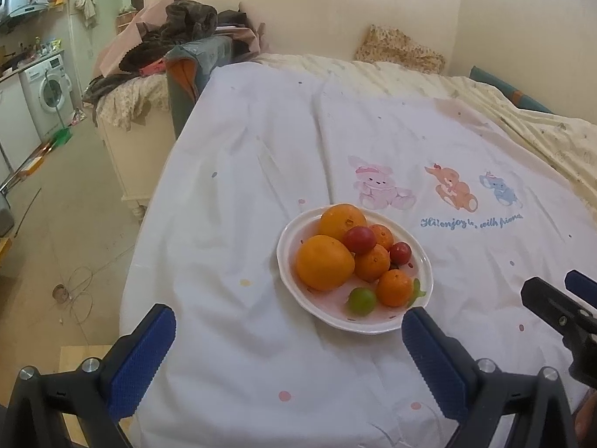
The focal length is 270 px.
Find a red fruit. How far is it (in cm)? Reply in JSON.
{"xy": [360, 239], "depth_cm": 29.9}
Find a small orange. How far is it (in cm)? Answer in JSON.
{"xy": [324, 260], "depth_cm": 27.9}
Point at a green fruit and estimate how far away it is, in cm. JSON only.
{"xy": [362, 300], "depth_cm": 27.7}
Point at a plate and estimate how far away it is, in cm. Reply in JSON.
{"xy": [326, 306], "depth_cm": 28.7}
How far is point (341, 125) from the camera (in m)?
0.589
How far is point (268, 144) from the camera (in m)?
0.502
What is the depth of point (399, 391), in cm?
21.4
